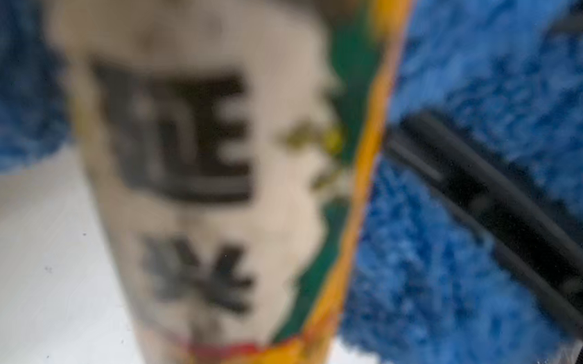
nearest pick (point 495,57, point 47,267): Point 495,57
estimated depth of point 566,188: 66 mm
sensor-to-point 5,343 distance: 157 mm
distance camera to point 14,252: 166 mm
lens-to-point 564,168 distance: 65 mm
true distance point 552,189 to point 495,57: 19 mm
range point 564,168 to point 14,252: 175 mm
